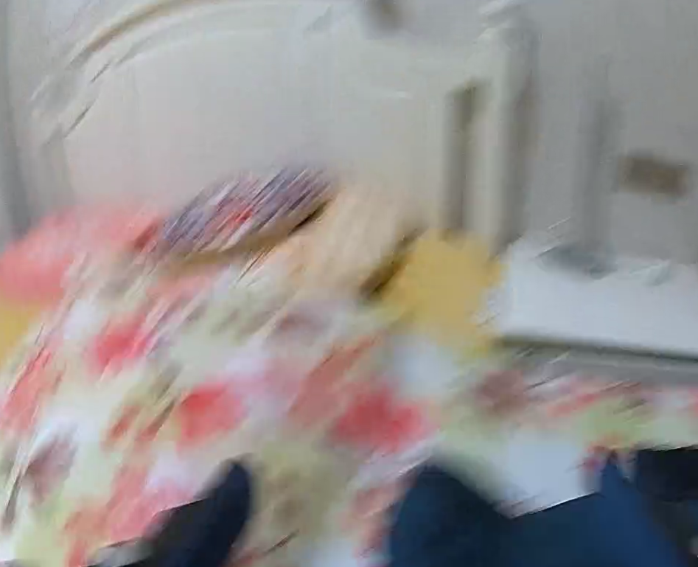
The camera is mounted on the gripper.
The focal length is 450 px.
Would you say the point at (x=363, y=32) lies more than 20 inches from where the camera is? yep
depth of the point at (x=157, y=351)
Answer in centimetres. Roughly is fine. It's about 36 centimetres away.
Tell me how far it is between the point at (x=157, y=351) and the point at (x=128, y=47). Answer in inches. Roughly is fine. About 47 inches.
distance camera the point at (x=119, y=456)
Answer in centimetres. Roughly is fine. That's 26 centimetres.
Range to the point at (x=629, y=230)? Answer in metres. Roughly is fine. Roughly 0.94 metres from the viewpoint.
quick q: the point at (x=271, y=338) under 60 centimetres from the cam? yep
